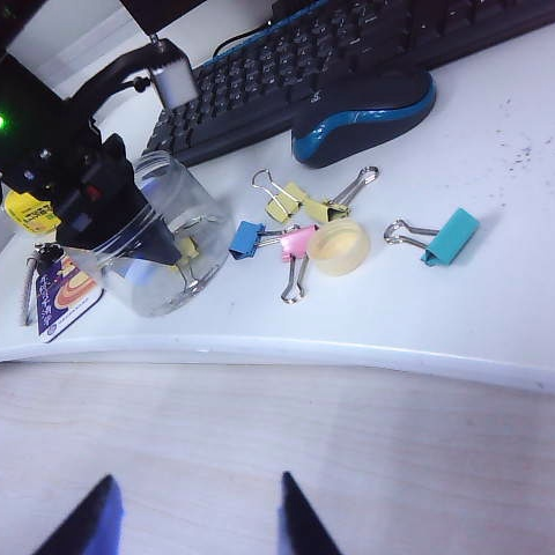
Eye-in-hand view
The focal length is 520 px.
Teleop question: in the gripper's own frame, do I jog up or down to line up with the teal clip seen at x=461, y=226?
down
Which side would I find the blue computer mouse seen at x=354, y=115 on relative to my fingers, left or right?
right
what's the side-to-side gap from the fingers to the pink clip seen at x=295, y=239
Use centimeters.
right by 3.0 centimeters
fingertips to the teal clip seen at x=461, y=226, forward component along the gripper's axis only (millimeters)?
154 millimeters
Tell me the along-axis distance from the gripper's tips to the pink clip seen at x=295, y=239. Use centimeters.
21.5 centimeters
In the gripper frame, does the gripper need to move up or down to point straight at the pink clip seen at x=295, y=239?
down
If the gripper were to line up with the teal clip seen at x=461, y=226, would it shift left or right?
right
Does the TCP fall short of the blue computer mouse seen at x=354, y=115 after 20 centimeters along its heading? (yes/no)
yes
